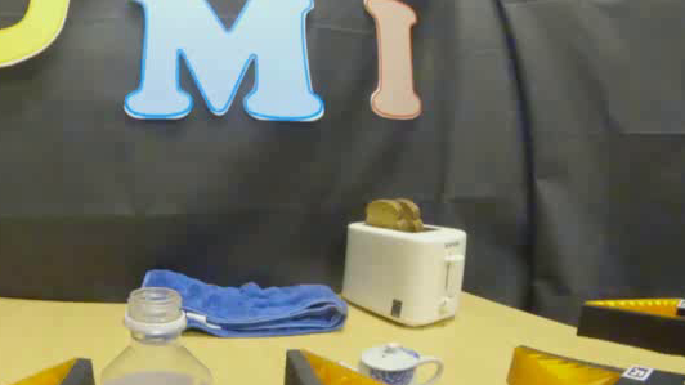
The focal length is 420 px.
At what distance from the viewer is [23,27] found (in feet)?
1.68

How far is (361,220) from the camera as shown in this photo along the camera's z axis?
2.696 ft

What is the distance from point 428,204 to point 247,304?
46.6 cm

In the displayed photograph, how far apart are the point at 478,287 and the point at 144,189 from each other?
808 mm

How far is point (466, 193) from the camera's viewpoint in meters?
0.96

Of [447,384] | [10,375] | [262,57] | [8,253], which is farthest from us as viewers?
[262,57]

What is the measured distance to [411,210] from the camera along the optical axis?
71.4 cm

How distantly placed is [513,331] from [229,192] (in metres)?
0.57

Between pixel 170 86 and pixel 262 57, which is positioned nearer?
pixel 170 86

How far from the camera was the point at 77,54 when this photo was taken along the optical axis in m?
0.57

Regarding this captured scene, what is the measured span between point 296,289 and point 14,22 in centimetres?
77.3

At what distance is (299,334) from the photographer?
0.60m

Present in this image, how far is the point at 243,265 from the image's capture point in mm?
715

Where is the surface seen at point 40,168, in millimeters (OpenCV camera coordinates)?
(-493, -46, 544)

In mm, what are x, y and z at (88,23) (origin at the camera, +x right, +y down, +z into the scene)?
(-429, -355, 575)

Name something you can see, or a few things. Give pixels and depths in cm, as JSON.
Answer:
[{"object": "teapot", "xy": [398, 367], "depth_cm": 37.4}]

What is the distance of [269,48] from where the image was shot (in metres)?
0.73
